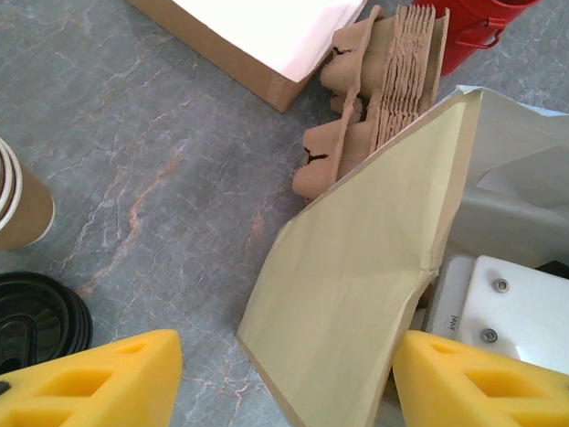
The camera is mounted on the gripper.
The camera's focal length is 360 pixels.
the surface at (355,258) to the surface at (136,22) dist (inches)	14
farther from camera (the surface at (355,258) vs the surface at (485,196))	surface at (485,196)
more distant of the surface at (445,415) / the surface at (534,249)	surface at (534,249)
the surface at (540,60) z-depth (inches)	18
